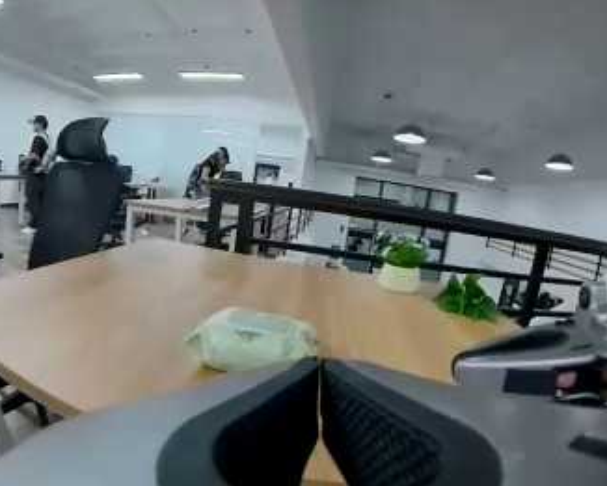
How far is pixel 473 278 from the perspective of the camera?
0.697 meters

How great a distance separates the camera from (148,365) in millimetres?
352

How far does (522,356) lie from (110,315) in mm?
580

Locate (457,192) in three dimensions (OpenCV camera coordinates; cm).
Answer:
(384.6, -122.2, 641.6)

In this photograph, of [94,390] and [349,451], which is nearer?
[349,451]

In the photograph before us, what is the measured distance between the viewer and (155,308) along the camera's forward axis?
1.710 feet

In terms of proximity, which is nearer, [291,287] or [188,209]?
[291,287]

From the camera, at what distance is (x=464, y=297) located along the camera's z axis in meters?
0.690

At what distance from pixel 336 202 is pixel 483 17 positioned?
3246 mm

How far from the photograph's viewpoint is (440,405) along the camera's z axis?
0.231 feet

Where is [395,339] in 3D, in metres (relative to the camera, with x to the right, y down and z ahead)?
(0.183, 0.196, 0.537)

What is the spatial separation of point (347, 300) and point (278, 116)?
5.495 metres

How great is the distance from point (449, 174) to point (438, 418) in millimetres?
7484

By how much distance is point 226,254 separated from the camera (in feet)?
3.265

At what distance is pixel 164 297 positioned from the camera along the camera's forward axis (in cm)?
57.6

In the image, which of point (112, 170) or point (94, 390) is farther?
point (112, 170)

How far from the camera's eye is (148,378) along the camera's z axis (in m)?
0.327

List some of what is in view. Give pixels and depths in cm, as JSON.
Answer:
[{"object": "pack", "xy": [252, 339], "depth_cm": 36.3}]
